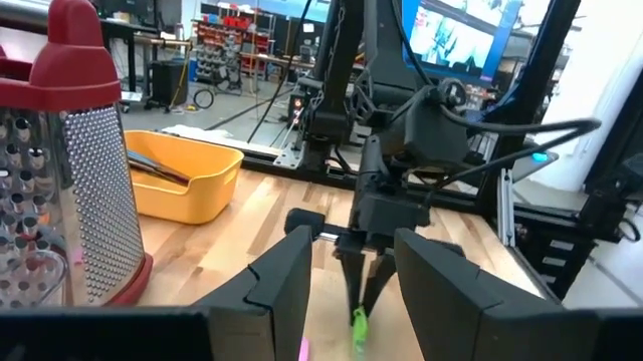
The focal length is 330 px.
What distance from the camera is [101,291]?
0.879 ft

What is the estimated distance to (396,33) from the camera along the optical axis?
1.291 ft

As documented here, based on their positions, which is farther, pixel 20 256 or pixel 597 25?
pixel 597 25

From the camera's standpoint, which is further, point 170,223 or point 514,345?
point 170,223

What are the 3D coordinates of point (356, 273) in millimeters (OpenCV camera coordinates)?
(32, 90, 328)

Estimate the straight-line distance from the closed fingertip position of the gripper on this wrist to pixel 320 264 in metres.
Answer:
0.325

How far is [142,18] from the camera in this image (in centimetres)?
352.2

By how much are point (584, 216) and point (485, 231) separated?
0.253 meters

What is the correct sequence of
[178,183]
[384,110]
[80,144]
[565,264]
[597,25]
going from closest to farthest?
[80,144]
[384,110]
[178,183]
[565,264]
[597,25]

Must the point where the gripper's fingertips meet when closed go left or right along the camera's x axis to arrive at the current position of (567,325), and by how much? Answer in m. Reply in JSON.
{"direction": "right", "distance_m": 0.020}

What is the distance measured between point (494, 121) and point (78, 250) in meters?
0.629

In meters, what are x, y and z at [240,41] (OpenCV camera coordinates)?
(-1.157, -1.965, 4.471)

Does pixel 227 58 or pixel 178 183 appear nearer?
pixel 178 183

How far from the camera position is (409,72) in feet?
1.253

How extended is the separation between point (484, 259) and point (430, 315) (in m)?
0.489

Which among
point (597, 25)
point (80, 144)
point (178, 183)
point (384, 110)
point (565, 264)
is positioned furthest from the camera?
point (597, 25)

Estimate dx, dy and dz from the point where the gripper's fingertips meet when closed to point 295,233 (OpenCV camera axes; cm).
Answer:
(-1.9, -0.4, -0.9)

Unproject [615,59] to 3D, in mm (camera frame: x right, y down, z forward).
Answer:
(2902, -1241, 3217)

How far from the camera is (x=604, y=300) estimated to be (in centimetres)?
193.0

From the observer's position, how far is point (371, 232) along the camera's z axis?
1.064ft

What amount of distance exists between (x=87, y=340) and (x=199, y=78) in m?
5.091

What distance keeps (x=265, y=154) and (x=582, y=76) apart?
3.995 m

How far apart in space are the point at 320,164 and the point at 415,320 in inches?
23.00

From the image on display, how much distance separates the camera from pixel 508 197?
1.987ft

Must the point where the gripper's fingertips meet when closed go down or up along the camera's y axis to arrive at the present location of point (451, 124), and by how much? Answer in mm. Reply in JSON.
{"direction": "up", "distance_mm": 71}

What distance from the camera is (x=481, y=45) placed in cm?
110.9

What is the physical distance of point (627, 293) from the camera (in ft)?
6.731
